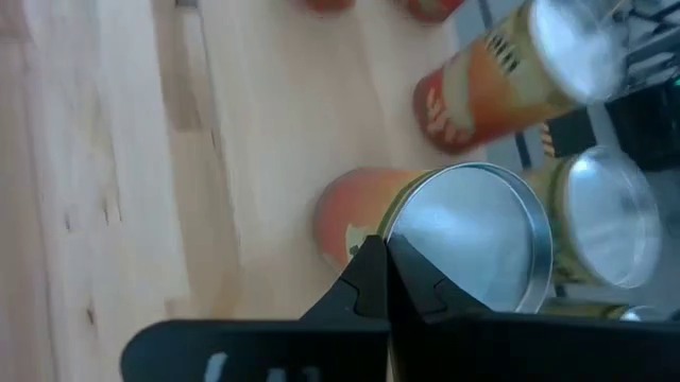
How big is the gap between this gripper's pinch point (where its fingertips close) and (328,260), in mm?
87

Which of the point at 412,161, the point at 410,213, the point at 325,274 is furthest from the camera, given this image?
the point at 412,161

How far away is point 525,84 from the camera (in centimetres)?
17.7

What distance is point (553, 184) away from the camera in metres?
0.17

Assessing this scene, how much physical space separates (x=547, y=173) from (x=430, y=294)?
0.15m

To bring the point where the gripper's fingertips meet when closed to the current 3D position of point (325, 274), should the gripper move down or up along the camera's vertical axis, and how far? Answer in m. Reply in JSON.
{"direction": "down", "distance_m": 0.030}

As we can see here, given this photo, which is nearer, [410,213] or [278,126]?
[410,213]

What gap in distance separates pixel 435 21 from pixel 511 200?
0.627ft

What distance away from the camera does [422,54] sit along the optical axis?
26.8 centimetres

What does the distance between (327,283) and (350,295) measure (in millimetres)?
139

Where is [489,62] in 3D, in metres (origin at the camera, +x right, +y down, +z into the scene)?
(0.081, -0.072, 0.189)

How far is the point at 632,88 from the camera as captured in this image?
2.27m

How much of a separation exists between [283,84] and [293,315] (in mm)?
139

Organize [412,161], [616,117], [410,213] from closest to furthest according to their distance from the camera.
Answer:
[410,213] < [412,161] < [616,117]

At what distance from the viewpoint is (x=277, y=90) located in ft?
0.70

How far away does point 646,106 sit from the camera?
2051mm

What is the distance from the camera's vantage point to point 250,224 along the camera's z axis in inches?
7.50

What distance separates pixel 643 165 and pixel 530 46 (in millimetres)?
2576

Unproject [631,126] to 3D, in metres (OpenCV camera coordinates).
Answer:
(1.793, -0.404, 2.114)

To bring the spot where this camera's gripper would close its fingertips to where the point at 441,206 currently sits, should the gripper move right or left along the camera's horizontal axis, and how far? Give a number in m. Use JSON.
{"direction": "right", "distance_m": 0.024}

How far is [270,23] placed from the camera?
0.727 ft

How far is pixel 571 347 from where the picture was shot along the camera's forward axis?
0.04 m

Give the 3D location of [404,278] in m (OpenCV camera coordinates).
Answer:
(0.013, 0.019, 0.075)

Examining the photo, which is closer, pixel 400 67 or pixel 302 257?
pixel 302 257

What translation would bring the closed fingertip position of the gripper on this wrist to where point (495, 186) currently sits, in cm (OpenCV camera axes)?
(4.7, -2.1, 1.9)

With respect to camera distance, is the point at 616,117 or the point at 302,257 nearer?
the point at 302,257
